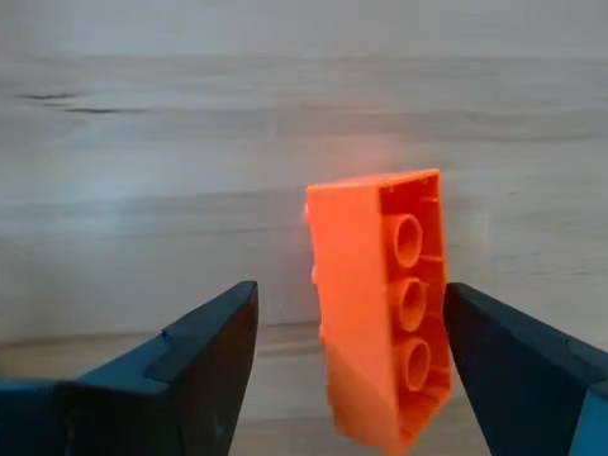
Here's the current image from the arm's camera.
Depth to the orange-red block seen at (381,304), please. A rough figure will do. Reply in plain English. The distance between the lens and the orange-red block seen at (381,304) is 9 centimetres.
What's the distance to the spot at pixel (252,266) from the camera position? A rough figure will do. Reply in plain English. The distance between the lens and the spot at pixel (252,266) is 12 centimetres.
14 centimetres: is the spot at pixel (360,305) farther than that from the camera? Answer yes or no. no
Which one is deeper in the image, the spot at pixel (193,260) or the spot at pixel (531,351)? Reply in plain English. From the camera's viewpoint, the farther of the spot at pixel (531,351) and the spot at pixel (193,260) is the spot at pixel (193,260).
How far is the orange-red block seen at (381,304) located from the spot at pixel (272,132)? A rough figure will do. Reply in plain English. The straight-line distance between the orange-red block seen at (381,304) and the spot at pixel (272,132) is 6 centimetres.
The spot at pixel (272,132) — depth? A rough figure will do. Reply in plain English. From the viewpoint of this photo, the spot at pixel (272,132) is 12 centimetres away.
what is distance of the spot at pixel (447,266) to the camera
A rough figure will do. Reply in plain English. The camera is separated from the spot at pixel (447,266) by 13 centimetres.
